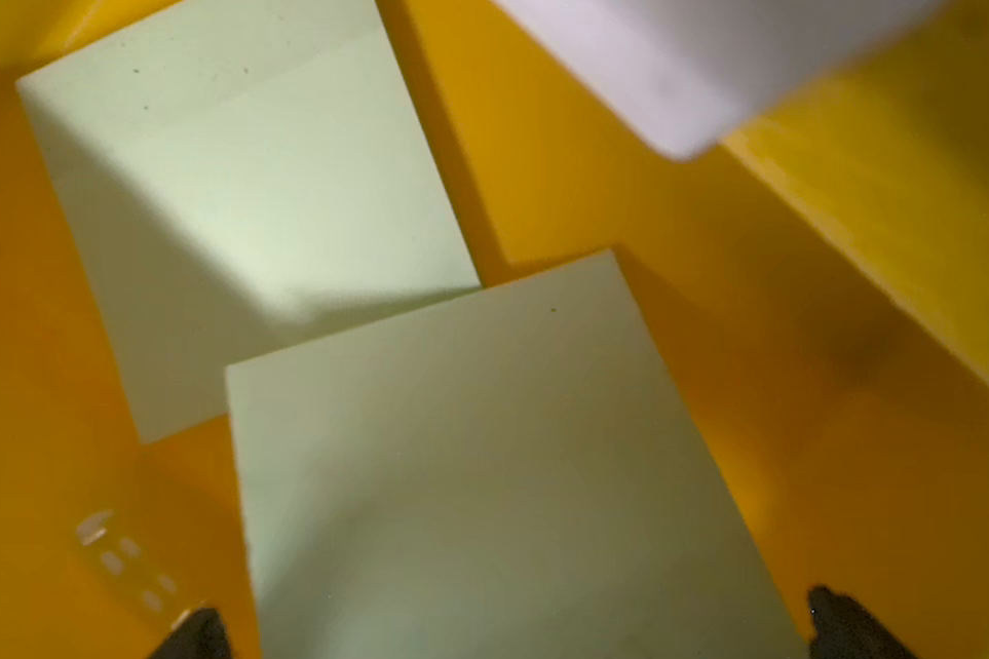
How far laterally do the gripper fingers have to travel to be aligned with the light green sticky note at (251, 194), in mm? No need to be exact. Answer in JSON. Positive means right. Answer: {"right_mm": -63}
